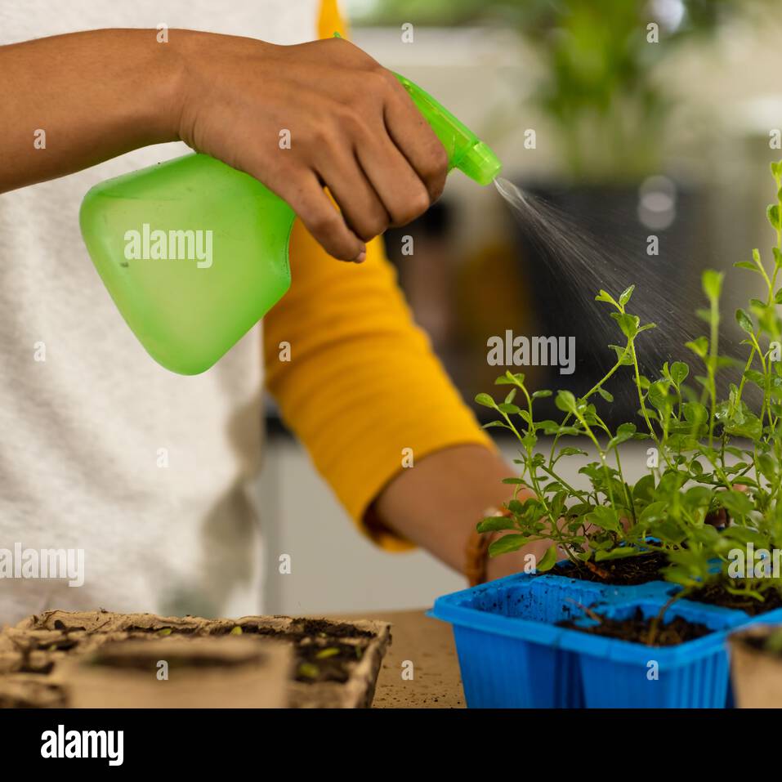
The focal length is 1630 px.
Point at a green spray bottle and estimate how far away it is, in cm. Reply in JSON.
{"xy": [213, 246], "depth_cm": 68.8}
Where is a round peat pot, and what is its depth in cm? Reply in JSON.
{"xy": [181, 675], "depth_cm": 55.5}
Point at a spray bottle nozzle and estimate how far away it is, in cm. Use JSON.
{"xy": [453, 135], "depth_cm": 69.5}
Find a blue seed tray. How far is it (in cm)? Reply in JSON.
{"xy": [583, 659], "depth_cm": 61.6}
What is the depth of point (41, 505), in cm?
93.2
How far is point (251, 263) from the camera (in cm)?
69.6
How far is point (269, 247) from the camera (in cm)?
69.6
